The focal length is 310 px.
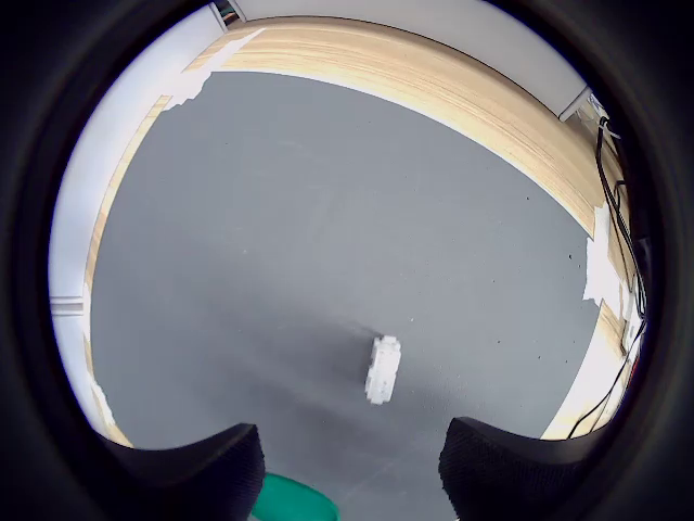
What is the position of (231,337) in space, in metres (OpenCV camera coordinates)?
(-0.062, 0.035, 0.146)

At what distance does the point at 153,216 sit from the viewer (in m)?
0.157

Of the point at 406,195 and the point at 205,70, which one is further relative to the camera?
the point at 205,70

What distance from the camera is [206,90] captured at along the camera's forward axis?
0.536 feet

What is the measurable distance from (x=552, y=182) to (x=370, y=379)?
0.160 metres

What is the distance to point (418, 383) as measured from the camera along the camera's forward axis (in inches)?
5.43

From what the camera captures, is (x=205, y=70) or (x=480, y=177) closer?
(x=480, y=177)

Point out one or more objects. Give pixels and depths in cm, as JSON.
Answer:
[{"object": "terminal", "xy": [382, 369], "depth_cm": 12.2}]

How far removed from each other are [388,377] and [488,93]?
7.31 inches

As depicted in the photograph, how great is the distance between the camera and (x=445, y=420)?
135 mm

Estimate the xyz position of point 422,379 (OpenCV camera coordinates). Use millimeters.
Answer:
(35, 54, 138)

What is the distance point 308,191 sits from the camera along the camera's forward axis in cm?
14.9

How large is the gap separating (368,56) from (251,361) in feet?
0.671

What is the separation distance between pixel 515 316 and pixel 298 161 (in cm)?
14.1

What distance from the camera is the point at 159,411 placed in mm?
147

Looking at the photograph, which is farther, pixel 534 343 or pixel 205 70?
pixel 205 70

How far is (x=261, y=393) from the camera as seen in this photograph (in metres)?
0.143

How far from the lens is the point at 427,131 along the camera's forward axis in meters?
0.148
